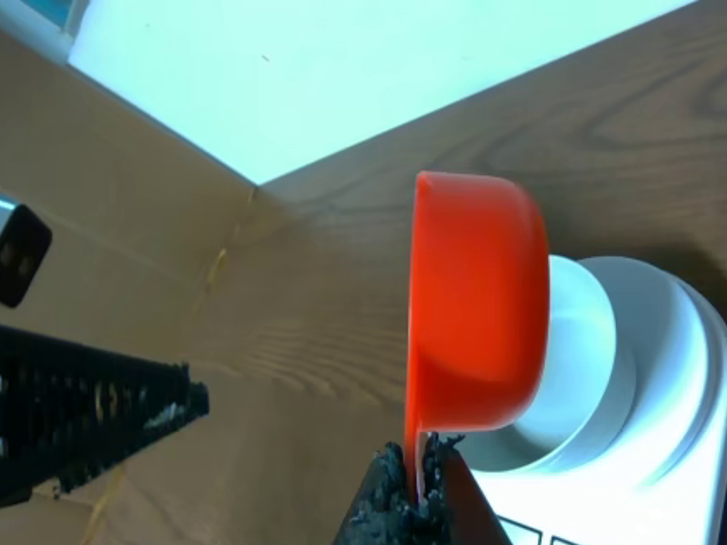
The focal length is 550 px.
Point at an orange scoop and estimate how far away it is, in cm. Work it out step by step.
Location: (479, 255)
Endpoints: (473, 430), (484, 177)
Span in the image = √((484 − 473)² + (430 − 177)²) = 253 px
Real span ≈ 4.7 cm
Distance from the camera = focal length × real span ÷ span in the image = 550 × 4.7 ÷ 253 = 10.2 cm
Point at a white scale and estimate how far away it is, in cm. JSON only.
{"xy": [611, 522], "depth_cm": 26.5}
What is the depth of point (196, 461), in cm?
68.1
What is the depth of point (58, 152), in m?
0.828
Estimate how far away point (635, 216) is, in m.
0.366
